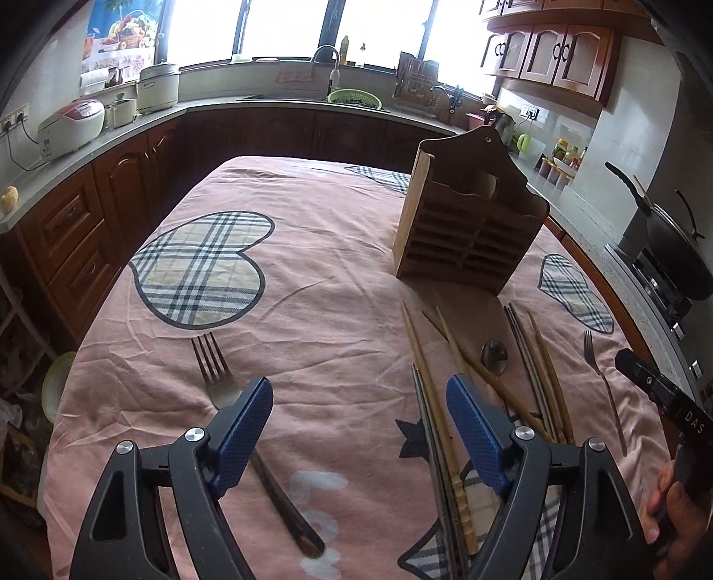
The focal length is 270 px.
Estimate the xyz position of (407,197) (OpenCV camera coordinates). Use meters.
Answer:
(0.061, -0.132, 0.321)

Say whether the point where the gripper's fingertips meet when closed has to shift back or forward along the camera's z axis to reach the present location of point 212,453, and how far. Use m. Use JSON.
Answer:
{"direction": "back", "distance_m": 0.066}

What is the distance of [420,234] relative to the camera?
294mm

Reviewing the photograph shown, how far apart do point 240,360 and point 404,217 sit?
24.4 centimetres

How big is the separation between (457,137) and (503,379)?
0.274 m

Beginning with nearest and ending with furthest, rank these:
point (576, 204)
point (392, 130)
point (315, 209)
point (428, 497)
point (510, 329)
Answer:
point (428, 497)
point (510, 329)
point (315, 209)
point (576, 204)
point (392, 130)

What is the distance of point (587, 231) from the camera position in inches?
21.12

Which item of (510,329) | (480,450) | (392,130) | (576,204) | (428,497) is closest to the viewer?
(480,450)

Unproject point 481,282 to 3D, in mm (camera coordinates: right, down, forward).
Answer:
(162, -30, 339)

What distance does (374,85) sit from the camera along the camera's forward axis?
4.585ft

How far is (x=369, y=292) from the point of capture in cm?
30.0

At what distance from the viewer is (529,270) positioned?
0.418 metres

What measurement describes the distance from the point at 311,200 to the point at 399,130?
1.109m

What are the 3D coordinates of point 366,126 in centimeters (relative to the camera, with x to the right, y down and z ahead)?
(4.5, -90.4, 119.2)

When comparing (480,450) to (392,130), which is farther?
(392,130)

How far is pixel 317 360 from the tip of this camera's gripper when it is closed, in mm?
108

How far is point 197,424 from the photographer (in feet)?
0.560

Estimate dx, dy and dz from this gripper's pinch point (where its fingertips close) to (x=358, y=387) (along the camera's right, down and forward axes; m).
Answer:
(0.001, 0.033, 0.091)

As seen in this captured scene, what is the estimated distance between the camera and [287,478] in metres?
0.161

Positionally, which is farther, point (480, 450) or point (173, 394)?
point (173, 394)

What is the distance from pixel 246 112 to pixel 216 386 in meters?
1.446

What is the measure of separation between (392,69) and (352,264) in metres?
1.872

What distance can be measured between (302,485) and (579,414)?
308 millimetres

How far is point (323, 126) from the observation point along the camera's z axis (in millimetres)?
1183

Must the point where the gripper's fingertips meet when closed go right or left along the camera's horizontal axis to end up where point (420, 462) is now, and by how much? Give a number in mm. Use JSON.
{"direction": "right", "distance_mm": 49}

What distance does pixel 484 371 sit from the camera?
25.2 centimetres

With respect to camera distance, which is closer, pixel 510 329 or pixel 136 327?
pixel 136 327
